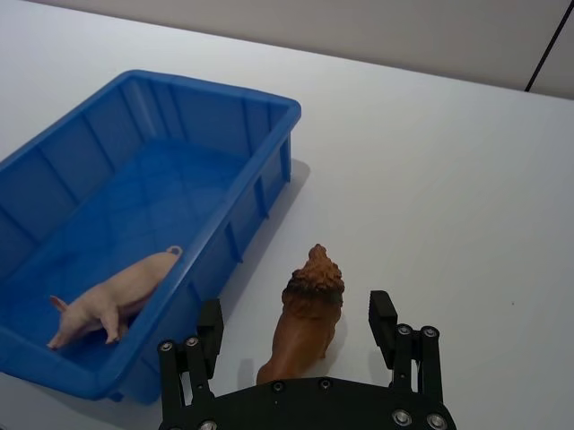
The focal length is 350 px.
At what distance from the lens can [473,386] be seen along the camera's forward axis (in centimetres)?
20.6

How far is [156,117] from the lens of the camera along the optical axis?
0.348 m

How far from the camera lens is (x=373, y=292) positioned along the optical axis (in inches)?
6.78

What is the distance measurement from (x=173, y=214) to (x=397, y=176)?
20.1 cm

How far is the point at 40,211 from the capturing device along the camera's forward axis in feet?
0.898

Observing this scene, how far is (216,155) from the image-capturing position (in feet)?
1.136

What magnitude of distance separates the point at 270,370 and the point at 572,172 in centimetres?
31.9

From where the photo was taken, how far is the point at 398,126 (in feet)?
1.205

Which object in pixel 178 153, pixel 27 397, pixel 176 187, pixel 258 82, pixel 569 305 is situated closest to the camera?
pixel 27 397

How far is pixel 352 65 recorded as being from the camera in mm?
454

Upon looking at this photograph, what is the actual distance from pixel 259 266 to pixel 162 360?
0.423ft

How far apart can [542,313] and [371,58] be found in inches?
14.15

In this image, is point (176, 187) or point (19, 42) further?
point (19, 42)

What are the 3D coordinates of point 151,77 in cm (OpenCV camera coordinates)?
(-12.1, -12.5, 31.6)

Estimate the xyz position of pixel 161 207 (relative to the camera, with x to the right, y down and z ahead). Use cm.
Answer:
(-10.7, -0.7, 30.5)

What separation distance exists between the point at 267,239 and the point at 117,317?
0.119 meters

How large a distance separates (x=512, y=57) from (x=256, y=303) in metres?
0.386

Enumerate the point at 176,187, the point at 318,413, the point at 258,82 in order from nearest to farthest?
the point at 318,413
the point at 176,187
the point at 258,82

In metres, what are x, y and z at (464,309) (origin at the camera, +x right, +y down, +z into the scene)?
(0.120, 0.063, 0.236)

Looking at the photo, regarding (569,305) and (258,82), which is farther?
(258,82)

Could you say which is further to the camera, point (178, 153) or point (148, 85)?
point (178, 153)

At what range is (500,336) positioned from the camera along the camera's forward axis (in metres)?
0.224

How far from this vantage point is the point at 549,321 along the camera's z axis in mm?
228
